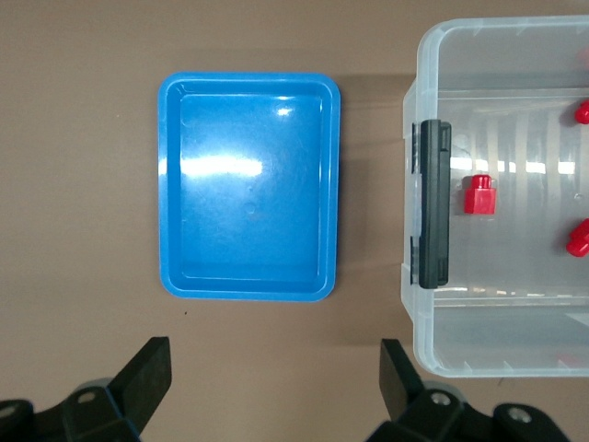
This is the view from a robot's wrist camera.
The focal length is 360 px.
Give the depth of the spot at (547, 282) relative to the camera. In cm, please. It's 54.9 centimeters away.
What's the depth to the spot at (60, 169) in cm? The spot at (60, 169) sits about 55.3 centimeters away.
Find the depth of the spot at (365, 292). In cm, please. Estimated at 56.1 centimeters.
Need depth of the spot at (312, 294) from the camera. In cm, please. It's roughly 52.8 centimeters from the lens.
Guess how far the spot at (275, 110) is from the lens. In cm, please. About 53.8 centimeters.
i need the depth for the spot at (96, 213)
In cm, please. Around 55.8 centimeters.
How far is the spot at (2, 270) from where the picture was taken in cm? The camera is 56.9 centimeters from the spot at (2, 270).
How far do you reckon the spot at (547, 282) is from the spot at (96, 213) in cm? It's about 71.3 centimeters.
